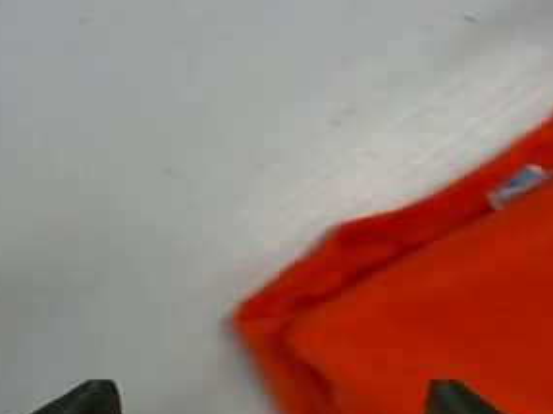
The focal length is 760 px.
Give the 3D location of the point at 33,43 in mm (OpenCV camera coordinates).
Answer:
(-88, -58, 285)

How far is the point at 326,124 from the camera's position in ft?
0.958

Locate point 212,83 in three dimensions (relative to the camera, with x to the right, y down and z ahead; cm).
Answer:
(-2.3, -4.5, 28.9)

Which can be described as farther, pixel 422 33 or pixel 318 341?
pixel 422 33

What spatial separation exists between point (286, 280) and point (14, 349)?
0.340 feet

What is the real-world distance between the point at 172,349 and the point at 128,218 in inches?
2.03

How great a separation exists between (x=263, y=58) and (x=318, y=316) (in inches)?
4.07

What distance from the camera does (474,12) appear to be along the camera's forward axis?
300mm

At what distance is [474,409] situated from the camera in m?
0.119

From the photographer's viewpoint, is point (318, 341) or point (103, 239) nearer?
point (318, 341)

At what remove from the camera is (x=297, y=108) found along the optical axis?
0.292 m

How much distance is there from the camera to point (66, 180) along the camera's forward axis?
0.282 metres

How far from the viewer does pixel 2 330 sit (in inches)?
10.88

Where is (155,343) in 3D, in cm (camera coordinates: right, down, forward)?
(-4.6, 5.1, 28.1)

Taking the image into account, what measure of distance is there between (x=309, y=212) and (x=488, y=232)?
0.067m

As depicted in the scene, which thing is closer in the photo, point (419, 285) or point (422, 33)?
point (419, 285)

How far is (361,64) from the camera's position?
0.295m

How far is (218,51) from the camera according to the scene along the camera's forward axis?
290mm

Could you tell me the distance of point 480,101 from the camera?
0.978 ft

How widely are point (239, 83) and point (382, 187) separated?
6.6 cm

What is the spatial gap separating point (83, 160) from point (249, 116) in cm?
6.3
